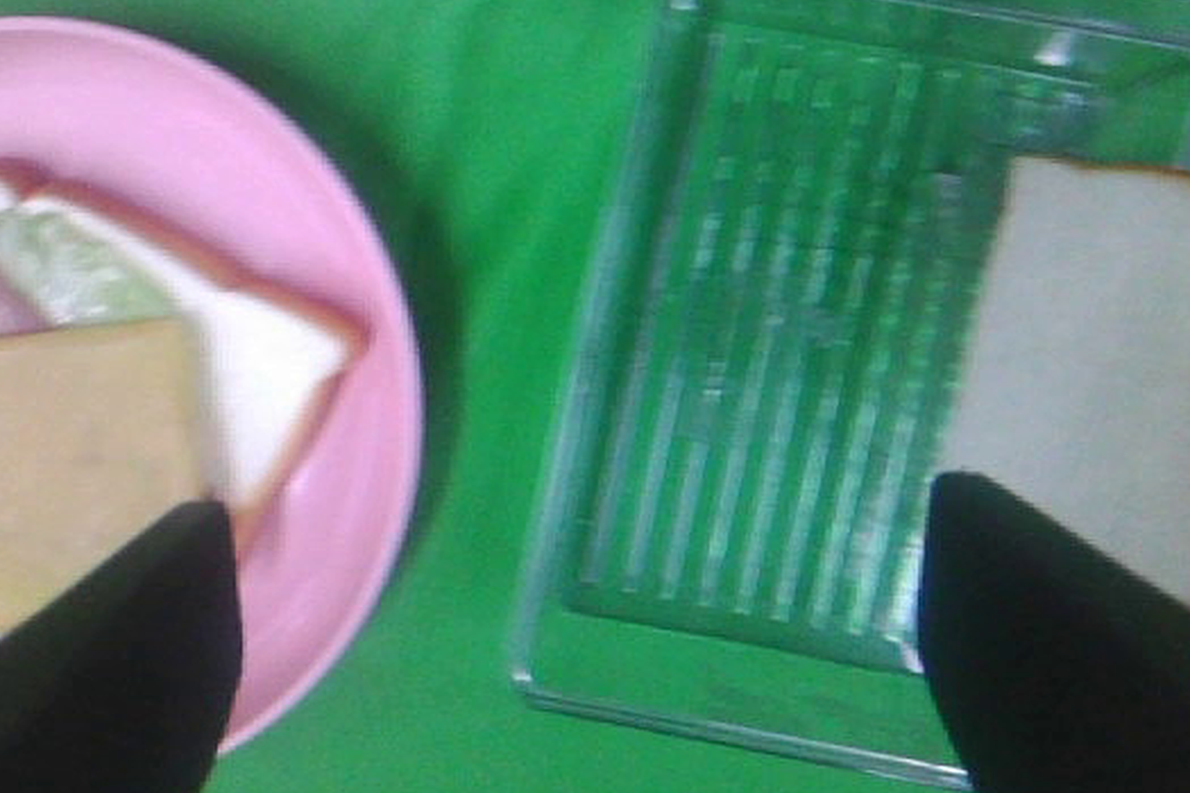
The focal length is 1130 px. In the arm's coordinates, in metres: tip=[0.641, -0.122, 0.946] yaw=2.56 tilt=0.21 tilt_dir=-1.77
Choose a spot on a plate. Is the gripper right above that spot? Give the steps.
Plate: at (100, 105)
Going straight down, the gripper lands at: (603, 264)
Error right in the image: about -0.142 m
Error up in the image: about 0.043 m
Image right, in the arm's axes = (cos(yaw), sin(yaw)) = (cos(2.56), sin(2.56)) = (-0.836, 0.549)
Image up, in the arm's axes = (-sin(yaw), cos(yaw)) = (-0.549, -0.836)
Move = error right * image right + error up * image up = -0.142 * (-0.836, 0.549) + 0.043 * (-0.549, -0.836) = (0.095, -0.114) m
New position = tip + move = (0.641, -0.122) + (0.095, -0.114) = (0.736, -0.236) m
Length of the move = sqrt(0.095^2 + (-0.114)^2) = 0.148 m
Lined up (within 0.02 m)? 0.148 >= 0.02, so no
